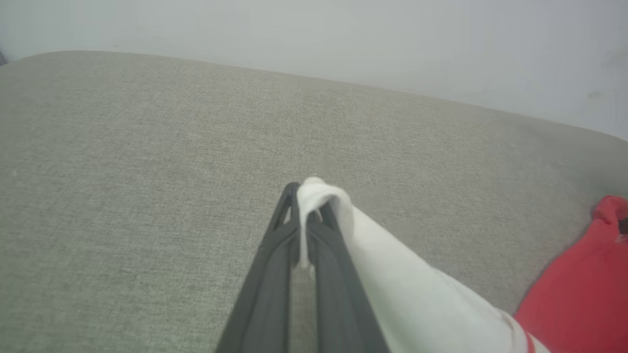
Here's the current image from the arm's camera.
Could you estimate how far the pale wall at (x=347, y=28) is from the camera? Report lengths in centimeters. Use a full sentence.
The depth at the pale wall at (x=347, y=28) is 48.5 centimeters.

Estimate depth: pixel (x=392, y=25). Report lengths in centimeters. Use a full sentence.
The depth of pixel (x=392, y=25) is 48.1 centimeters.

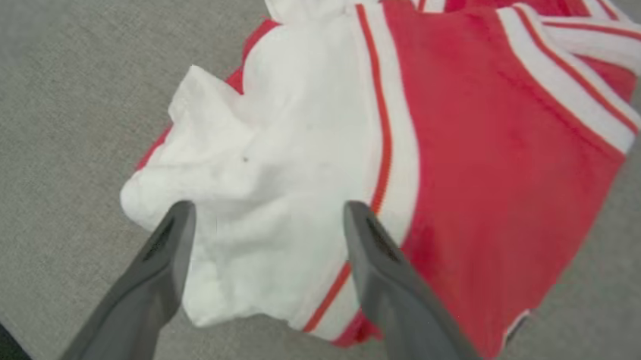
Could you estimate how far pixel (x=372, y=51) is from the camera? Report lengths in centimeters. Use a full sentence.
The depth at pixel (x=372, y=51) is 15.1 centimeters.

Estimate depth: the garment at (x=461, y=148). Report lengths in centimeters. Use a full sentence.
The depth of the garment at (x=461, y=148) is 14.5 centimeters.

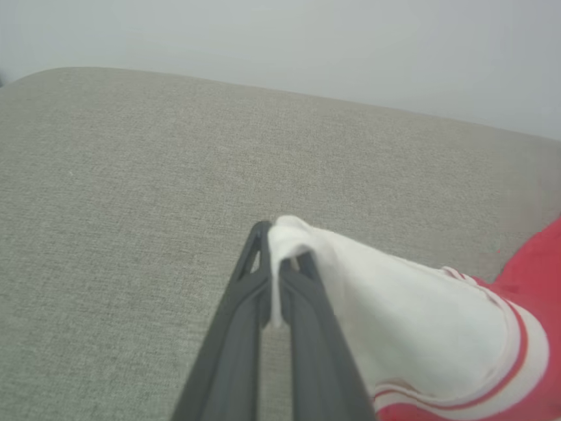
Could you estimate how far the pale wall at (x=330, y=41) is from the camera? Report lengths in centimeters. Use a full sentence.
The depth at the pale wall at (x=330, y=41) is 55.3 centimeters.

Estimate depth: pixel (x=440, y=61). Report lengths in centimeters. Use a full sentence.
The depth of pixel (x=440, y=61) is 55.8 centimeters.

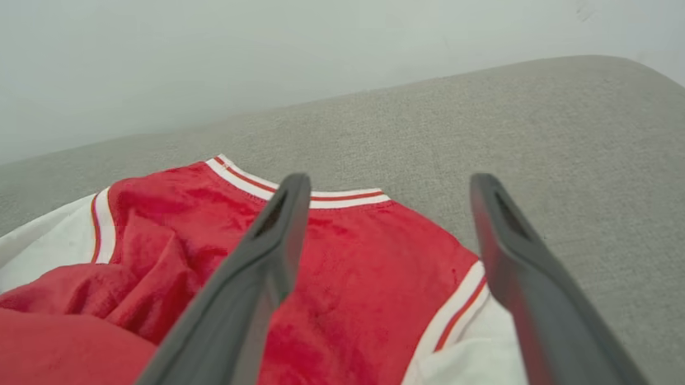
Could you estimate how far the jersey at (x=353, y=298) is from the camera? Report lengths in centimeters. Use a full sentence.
The depth at the jersey at (x=353, y=298) is 23.5 centimeters.

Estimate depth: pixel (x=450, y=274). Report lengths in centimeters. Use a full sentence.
The depth of pixel (x=450, y=274) is 23.1 centimeters.

